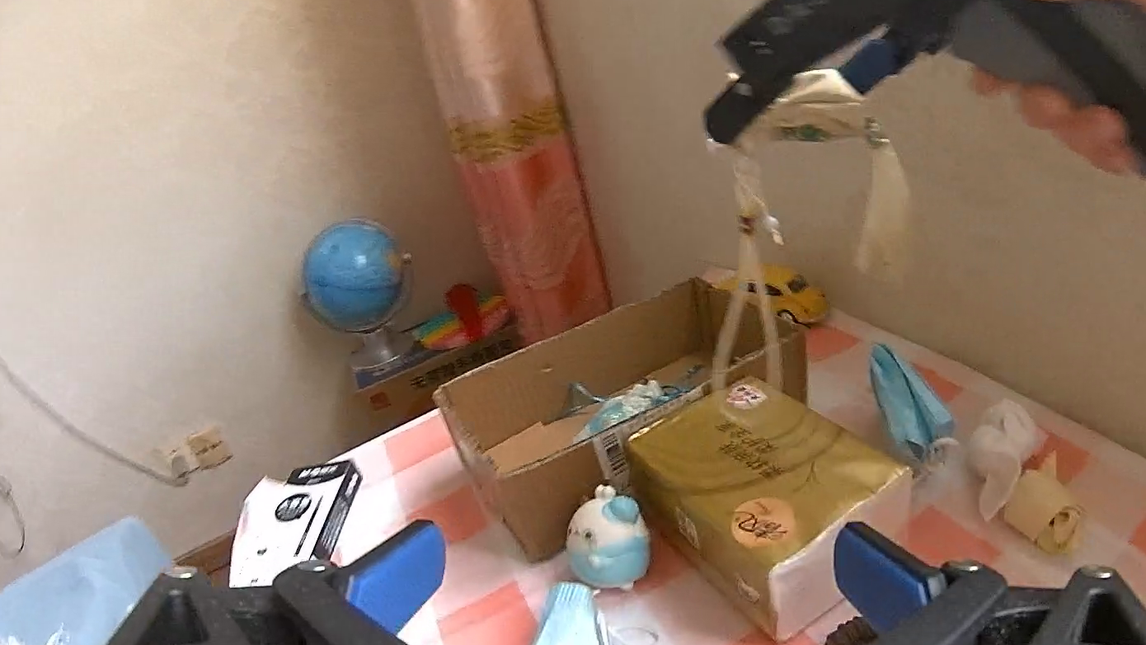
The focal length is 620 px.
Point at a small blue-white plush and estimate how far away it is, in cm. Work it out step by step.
Pixel: (607, 540)
Edges: (608, 486), (608, 587)
Size in pixels = 587 − 486 = 101 px
Actual size ≈ 5.5 cm
Distance = focal length × actual size ÷ size in pixels = 620 × 5.5 ÷ 101 = 33.8 cm
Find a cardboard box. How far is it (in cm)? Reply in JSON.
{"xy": [533, 481], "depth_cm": 33.2}
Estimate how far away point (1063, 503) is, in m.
0.261
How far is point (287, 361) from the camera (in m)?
1.168
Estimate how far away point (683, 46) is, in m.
0.580
